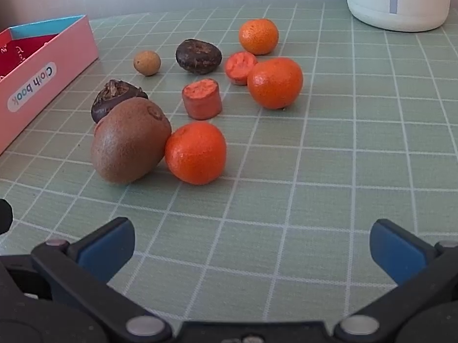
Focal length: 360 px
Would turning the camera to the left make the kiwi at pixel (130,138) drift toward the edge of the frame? No.
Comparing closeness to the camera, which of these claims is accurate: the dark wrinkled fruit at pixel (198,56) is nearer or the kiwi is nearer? The kiwi is nearer.
